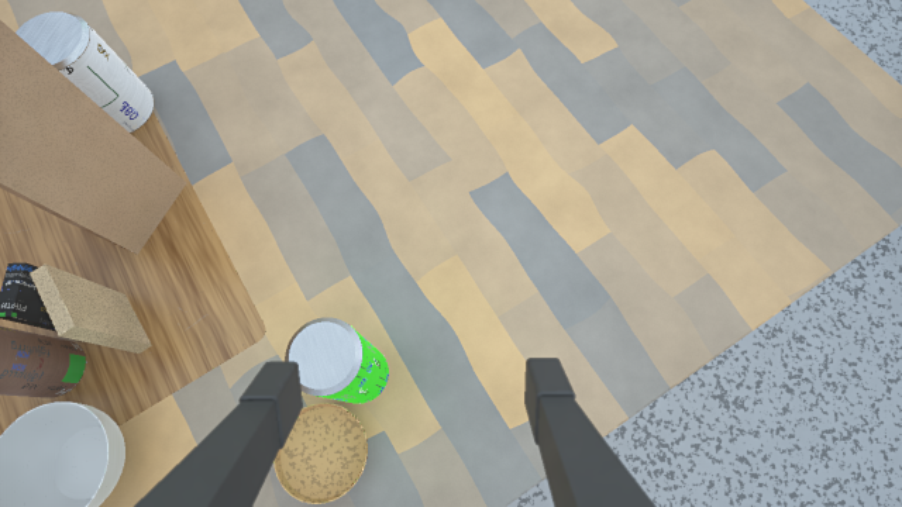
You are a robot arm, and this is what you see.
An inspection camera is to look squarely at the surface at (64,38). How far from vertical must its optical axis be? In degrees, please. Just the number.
0
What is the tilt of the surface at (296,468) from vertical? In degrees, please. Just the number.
90
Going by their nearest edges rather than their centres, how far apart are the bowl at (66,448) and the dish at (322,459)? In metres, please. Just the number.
0.121
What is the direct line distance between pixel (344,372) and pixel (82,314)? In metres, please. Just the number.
0.239
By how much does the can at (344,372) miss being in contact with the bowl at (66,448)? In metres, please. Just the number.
0.172
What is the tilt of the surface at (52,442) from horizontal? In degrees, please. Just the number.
49
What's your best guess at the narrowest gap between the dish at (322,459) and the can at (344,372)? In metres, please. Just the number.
0.005
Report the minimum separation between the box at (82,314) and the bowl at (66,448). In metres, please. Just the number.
0.049
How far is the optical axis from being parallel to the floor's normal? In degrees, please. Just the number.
19
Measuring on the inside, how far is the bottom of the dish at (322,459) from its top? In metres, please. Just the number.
0.009
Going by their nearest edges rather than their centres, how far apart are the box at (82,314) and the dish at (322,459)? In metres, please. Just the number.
0.157
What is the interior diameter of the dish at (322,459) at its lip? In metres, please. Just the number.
0.079
